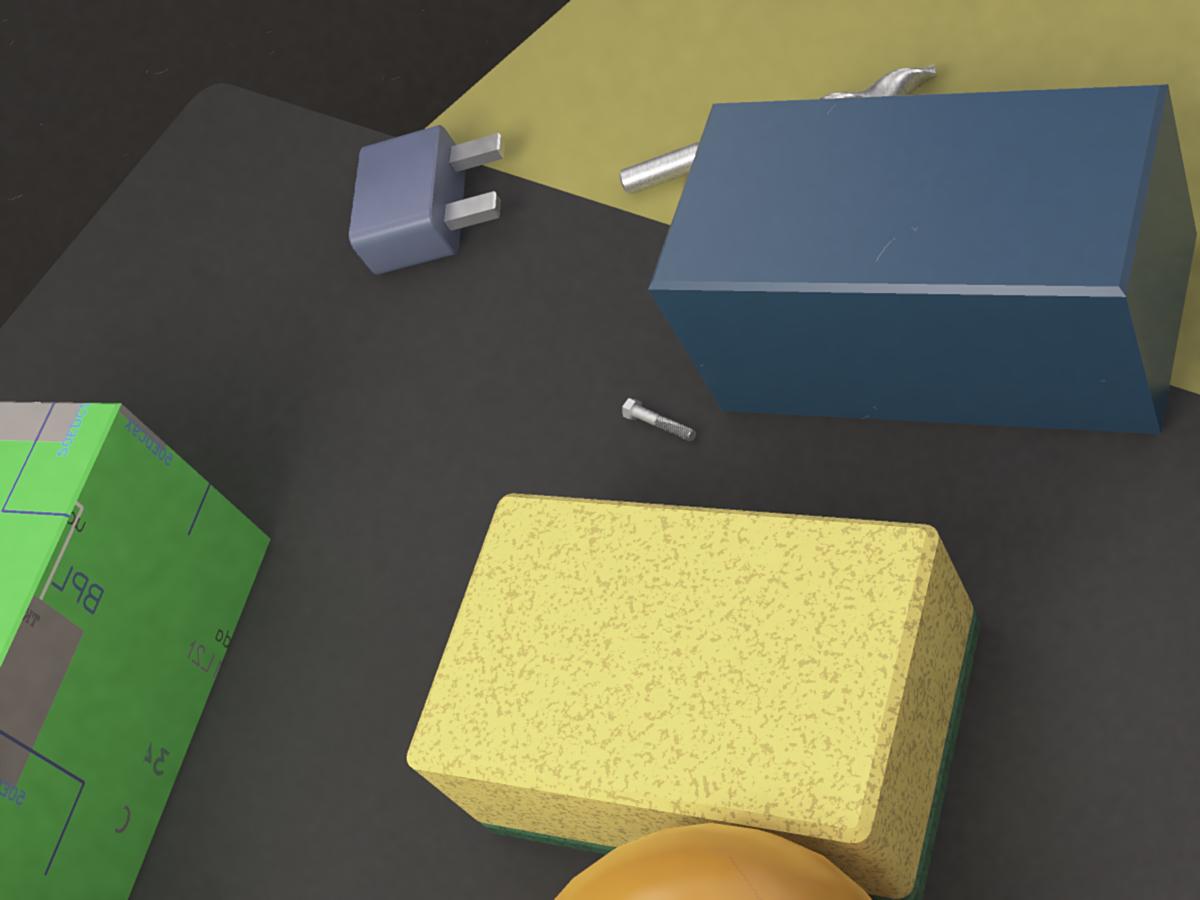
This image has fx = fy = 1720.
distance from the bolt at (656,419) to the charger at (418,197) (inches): 4
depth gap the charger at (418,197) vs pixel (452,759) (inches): 5
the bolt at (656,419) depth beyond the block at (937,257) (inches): 3
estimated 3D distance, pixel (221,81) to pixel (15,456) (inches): 14
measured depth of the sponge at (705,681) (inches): 13
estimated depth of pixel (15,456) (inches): 16
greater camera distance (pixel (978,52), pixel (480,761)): pixel (978,52)
